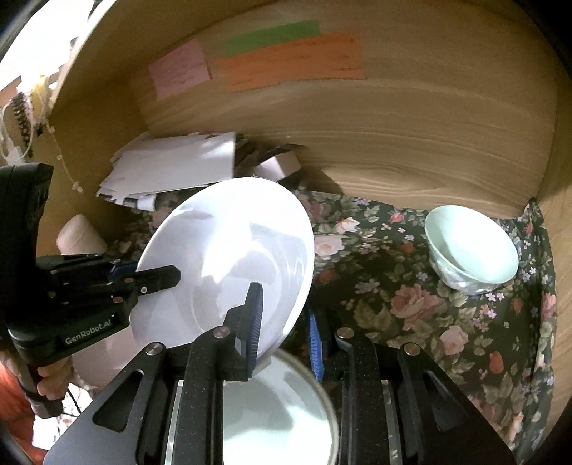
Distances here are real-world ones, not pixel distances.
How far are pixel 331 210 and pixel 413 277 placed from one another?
152 millimetres

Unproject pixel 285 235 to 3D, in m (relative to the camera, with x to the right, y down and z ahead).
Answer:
(0.004, -0.001, 0.150)

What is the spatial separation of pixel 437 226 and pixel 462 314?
0.122m

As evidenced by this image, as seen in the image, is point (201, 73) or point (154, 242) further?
point (201, 73)

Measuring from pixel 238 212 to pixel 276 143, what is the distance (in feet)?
0.712

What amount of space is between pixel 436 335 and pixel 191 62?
0.520 meters

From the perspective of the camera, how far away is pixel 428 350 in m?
0.165

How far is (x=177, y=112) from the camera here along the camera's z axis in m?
0.356

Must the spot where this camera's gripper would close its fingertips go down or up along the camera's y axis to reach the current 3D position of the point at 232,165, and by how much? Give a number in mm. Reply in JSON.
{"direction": "up", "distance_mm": 128}

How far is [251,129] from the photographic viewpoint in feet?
1.106

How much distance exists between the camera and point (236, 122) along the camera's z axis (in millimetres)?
336

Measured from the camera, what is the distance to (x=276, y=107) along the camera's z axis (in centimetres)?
29.2

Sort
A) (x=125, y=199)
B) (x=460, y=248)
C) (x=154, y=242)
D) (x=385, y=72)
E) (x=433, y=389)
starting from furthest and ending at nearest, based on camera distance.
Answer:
(x=125, y=199) → (x=460, y=248) → (x=385, y=72) → (x=154, y=242) → (x=433, y=389)

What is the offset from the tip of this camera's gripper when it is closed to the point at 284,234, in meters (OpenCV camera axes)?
(0.003, -0.038, 0.021)

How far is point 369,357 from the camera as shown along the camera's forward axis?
0.062 meters

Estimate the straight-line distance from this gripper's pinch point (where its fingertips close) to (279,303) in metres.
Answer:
0.013

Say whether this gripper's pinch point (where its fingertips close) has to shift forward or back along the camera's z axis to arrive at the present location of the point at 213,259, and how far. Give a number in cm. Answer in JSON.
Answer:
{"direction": "forward", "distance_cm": 5.4}

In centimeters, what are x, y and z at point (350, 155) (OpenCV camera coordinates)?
(10.7, -12.2, 30.4)

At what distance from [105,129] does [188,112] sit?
191 mm

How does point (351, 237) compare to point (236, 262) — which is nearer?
point (236, 262)

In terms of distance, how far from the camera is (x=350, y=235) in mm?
307

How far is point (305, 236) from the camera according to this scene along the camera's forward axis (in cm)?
11.7

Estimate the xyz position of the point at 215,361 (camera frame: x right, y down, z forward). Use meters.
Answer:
(-0.021, 0.041, 0.063)

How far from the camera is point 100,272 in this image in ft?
0.455

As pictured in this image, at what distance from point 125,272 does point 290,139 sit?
0.959ft

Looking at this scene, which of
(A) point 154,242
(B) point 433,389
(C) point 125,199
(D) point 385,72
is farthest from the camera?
(C) point 125,199
